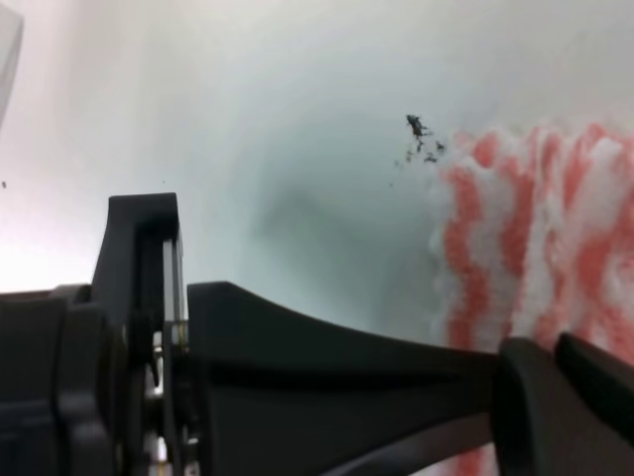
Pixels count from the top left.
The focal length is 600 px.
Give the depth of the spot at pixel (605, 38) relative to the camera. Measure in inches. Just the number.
5.3

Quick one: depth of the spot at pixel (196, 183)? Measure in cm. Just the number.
19.4

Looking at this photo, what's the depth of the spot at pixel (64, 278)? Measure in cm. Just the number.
22.8

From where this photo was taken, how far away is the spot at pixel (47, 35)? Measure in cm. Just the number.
21.9

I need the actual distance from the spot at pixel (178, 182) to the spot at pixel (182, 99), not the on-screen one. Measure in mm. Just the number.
26

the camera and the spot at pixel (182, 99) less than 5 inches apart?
No

